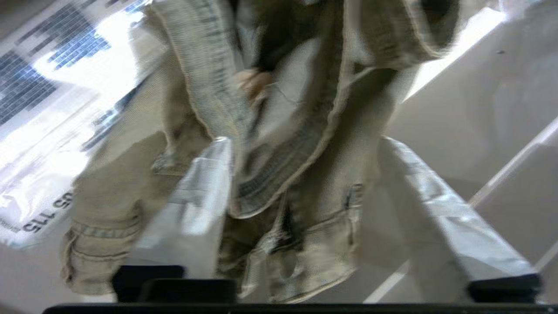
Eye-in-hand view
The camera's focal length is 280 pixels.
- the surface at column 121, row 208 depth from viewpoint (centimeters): 22.3
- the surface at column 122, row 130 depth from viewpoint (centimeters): 19.9
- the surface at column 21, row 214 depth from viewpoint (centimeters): 20.5
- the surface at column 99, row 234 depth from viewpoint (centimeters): 22.2
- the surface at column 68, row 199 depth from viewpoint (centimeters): 21.1
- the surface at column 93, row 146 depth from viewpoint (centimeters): 20.5
